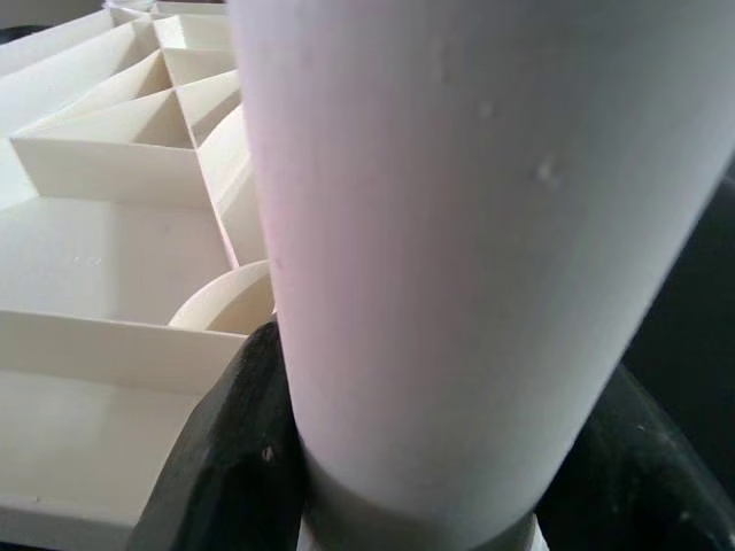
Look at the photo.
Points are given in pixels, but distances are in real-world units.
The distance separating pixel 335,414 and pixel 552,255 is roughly 3 cm.
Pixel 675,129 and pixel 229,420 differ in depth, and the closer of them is pixel 675,129.
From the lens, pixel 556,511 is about 6 cm away.
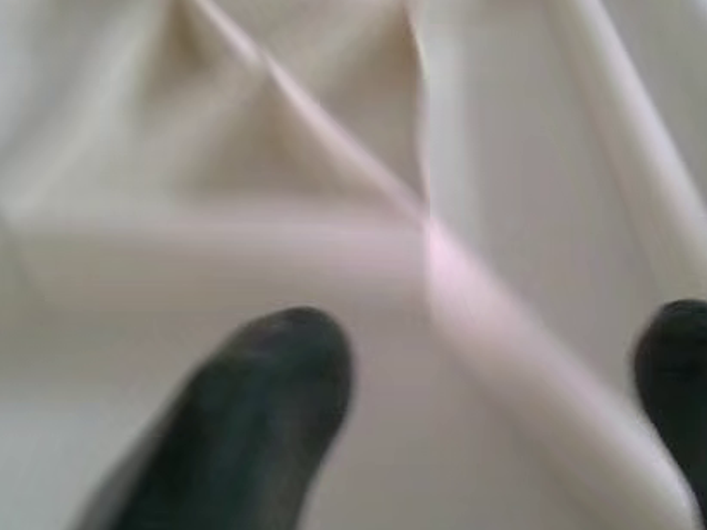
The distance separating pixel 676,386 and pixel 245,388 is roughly 5 cm.
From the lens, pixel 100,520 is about 6 cm away.
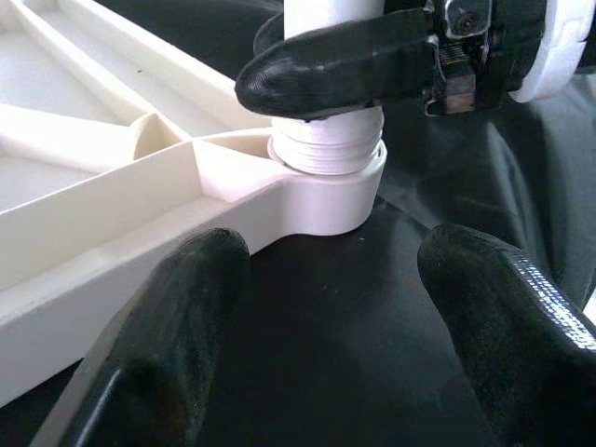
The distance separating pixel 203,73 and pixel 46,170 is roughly 9 cm.
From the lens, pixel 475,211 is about 18 cm away.
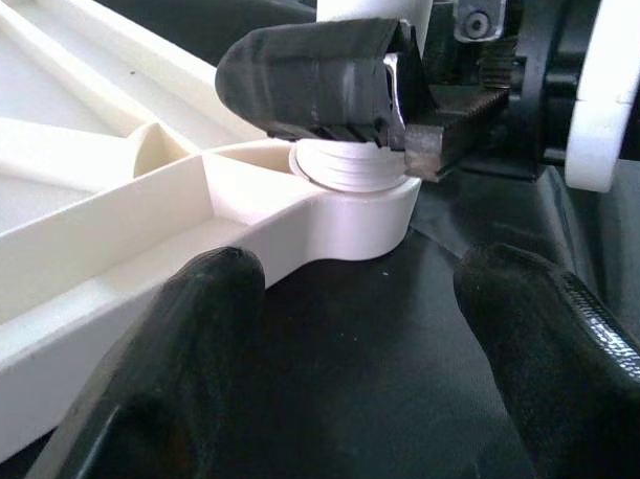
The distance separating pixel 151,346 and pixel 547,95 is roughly 9 cm.
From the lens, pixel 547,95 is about 9 cm away.
